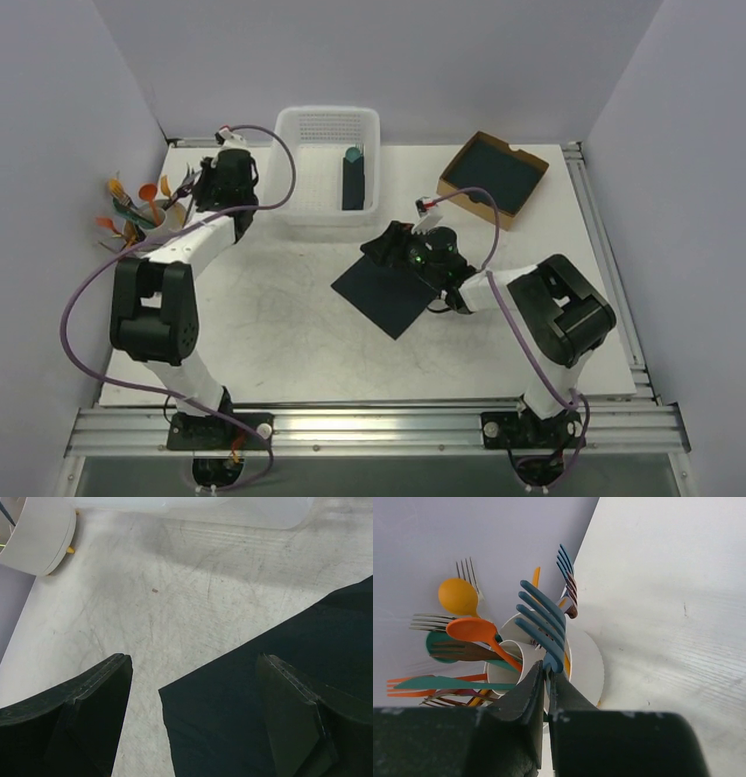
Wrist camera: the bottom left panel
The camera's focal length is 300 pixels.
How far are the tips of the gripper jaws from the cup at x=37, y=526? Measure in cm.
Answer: 41.3 cm
